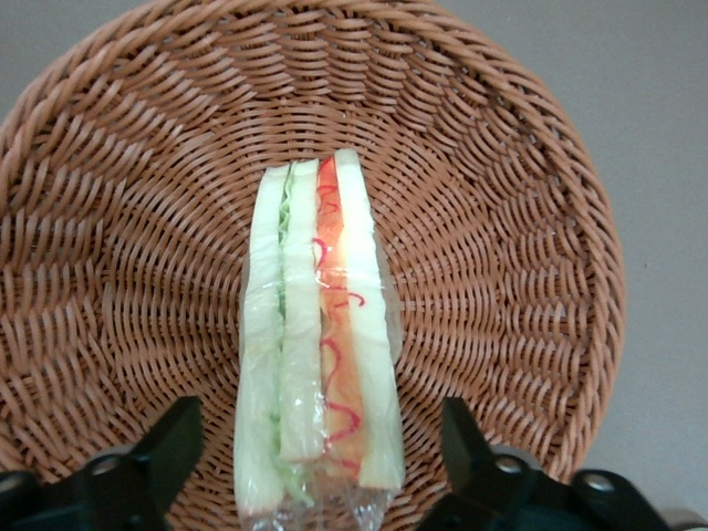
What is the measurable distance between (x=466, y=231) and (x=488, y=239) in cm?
1.3

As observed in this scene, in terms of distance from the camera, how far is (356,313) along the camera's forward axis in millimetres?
143

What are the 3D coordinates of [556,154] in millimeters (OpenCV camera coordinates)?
(88, -51, 187)

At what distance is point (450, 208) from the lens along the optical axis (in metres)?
0.224

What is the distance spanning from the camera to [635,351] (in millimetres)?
260

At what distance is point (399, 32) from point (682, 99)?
0.184 metres

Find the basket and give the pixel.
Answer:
[122,221]

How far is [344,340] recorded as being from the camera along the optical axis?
0.451 ft

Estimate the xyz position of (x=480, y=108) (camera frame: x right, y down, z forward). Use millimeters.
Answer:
(57, -75, 197)

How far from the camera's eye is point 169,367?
0.741 feet

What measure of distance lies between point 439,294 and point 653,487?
191 mm

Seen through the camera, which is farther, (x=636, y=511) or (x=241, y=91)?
(x=241, y=91)

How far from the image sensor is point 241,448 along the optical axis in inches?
4.96

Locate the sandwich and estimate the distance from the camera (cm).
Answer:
(321,343), 13.6 cm

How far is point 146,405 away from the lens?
226mm

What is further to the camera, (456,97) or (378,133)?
(378,133)

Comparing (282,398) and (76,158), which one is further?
(76,158)

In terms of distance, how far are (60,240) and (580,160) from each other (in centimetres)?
24.1

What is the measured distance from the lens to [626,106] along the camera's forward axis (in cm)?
24.8
